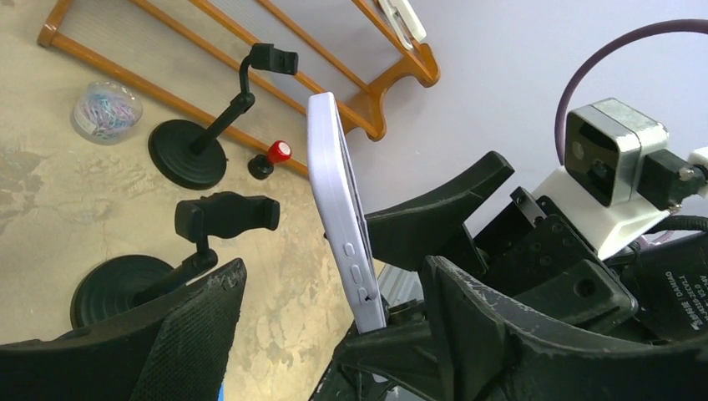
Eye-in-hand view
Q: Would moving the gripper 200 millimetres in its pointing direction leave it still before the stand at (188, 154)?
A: yes
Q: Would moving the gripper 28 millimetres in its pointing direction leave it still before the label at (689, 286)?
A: no
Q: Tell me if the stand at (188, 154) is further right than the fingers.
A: no
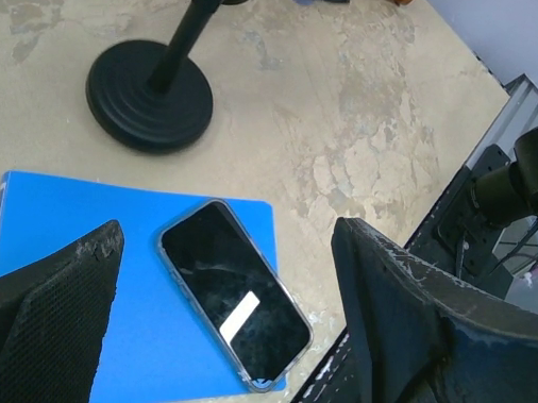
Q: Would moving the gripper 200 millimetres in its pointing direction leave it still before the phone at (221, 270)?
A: no
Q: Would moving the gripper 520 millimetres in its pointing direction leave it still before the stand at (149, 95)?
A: no
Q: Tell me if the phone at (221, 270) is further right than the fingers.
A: no
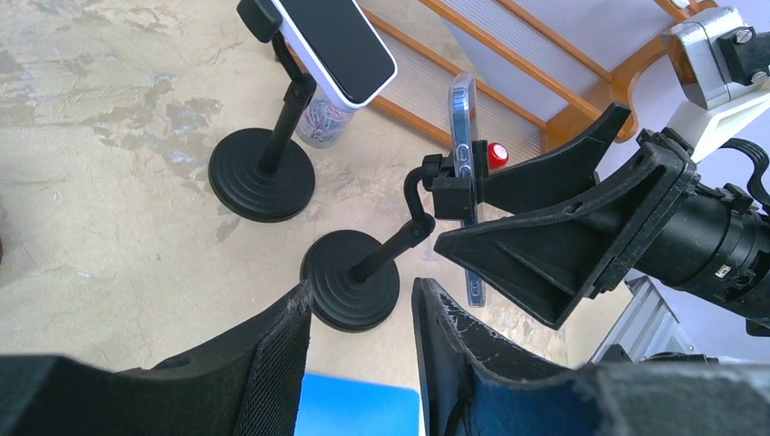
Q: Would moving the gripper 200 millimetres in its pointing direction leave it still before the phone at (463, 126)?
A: no
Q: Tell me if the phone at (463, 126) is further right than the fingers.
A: yes
